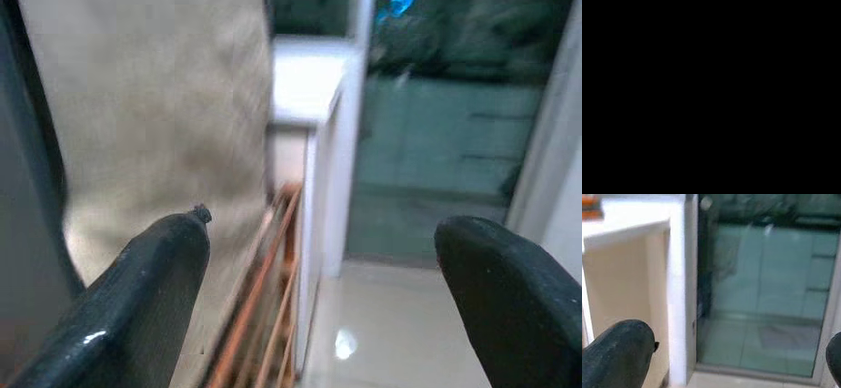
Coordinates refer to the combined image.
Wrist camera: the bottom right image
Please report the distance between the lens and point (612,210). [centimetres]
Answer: 105.8
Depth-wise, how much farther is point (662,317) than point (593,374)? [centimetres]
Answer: 101.4
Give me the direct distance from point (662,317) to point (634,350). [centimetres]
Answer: 100.8
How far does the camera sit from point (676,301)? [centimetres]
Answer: 112.3
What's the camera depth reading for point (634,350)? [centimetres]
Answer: 8.6
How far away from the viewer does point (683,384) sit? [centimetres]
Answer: 127.7
